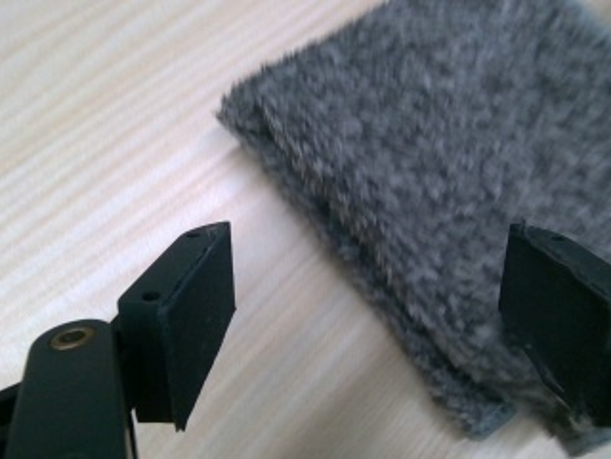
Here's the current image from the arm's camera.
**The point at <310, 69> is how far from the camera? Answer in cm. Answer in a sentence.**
The point at <310, 69> is at a depth of 14.6 centimetres.

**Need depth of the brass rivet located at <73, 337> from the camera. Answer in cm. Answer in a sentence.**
The z-distance from the camera to the brass rivet located at <73, 337> is 6.8 centimetres.

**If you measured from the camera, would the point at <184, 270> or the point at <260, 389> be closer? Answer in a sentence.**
In the comparison between the point at <184, 270> and the point at <260, 389>, the closer to the camera is the point at <184, 270>.

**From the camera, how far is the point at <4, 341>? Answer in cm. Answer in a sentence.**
From where the picture was taken, the point at <4, 341> is about 13.0 centimetres away.

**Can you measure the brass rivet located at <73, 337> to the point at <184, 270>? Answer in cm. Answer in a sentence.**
Going straight from the brass rivet located at <73, 337> to the point at <184, 270> covers 2.0 centimetres.

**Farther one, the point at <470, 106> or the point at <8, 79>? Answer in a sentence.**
For the point at <470, 106> versus the point at <8, 79>, the deeper object is the point at <8, 79>.

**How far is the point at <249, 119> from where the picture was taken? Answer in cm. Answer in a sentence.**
Along the camera's viewing axis, the point at <249, 119> is 14.4 centimetres out.

